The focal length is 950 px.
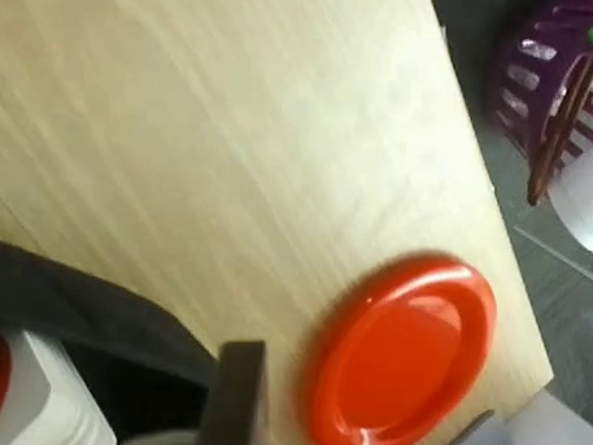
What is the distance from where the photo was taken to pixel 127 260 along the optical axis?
1.313 feet

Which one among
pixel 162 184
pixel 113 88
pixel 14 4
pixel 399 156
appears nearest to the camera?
pixel 14 4

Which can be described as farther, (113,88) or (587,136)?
(587,136)

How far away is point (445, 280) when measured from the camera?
0.516 metres

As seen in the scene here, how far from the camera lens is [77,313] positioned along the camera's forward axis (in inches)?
13.53

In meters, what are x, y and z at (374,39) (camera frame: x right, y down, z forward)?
(0.034, -0.080, 0.420)

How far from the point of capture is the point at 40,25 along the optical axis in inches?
13.15

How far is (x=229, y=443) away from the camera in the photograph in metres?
0.125

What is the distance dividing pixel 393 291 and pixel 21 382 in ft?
0.803

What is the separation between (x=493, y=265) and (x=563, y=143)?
0.568ft

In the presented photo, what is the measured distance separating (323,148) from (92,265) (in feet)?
0.377

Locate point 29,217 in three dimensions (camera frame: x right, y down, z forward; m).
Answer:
(-0.100, -0.002, 0.366)

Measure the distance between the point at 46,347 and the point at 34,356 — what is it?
0.017 meters

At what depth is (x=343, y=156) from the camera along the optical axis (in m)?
0.442

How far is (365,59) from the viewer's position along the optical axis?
42.1 centimetres

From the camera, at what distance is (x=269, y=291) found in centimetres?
45.5

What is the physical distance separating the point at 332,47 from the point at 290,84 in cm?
2.5

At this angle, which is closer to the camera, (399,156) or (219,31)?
(219,31)

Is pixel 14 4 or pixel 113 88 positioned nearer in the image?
pixel 14 4

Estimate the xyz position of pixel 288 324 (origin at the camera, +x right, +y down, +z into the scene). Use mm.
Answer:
(-4, 51, 475)

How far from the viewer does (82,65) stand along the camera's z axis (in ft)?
1.146

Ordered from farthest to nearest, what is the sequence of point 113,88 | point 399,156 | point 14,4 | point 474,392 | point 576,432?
1. point 576,432
2. point 474,392
3. point 399,156
4. point 113,88
5. point 14,4

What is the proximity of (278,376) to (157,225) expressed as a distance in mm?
127
